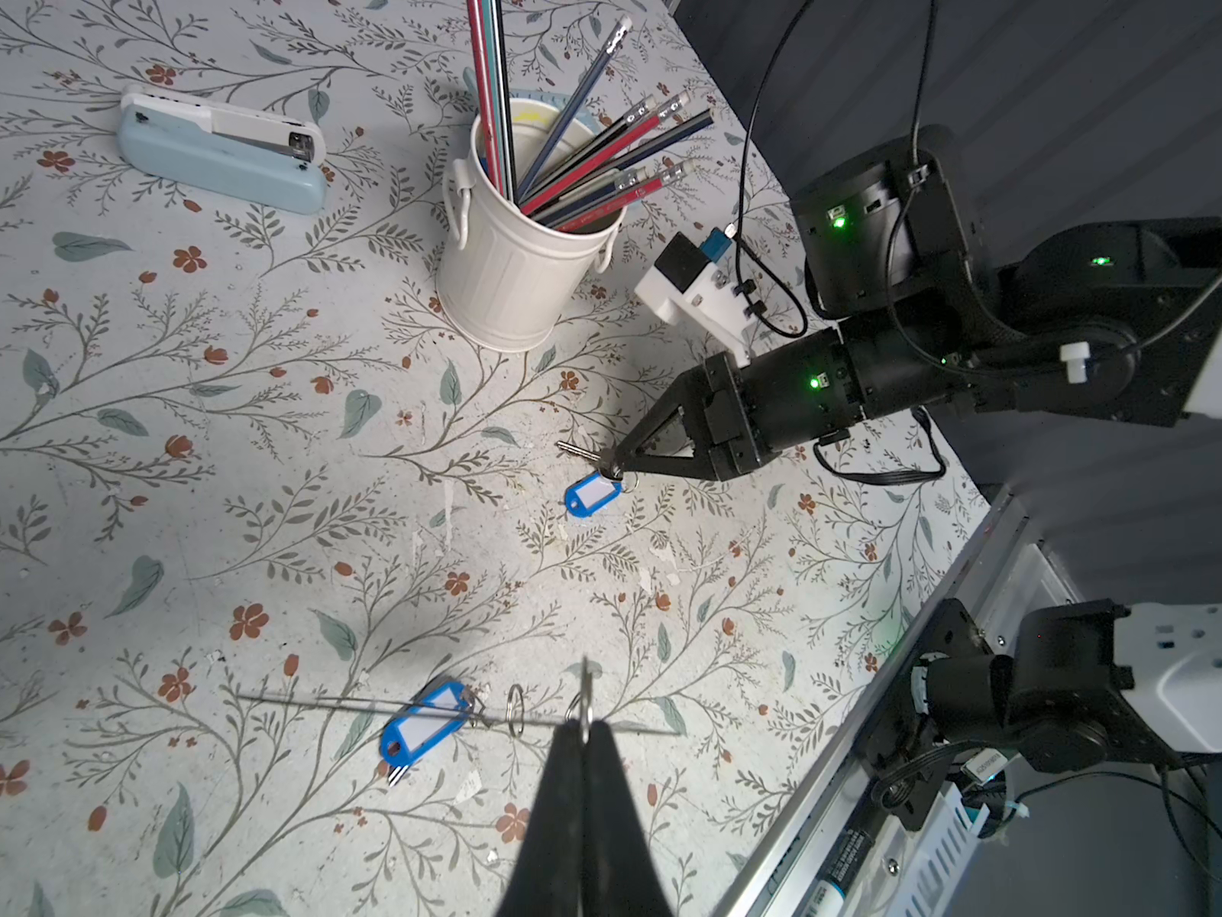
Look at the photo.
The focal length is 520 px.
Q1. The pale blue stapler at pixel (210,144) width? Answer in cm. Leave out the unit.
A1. 5.0

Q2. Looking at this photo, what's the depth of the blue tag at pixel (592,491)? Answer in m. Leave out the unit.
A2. 0.366

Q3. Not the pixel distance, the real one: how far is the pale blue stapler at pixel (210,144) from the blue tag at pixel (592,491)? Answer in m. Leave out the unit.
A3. 0.304

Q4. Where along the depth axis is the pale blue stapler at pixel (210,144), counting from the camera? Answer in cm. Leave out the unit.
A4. 30.0

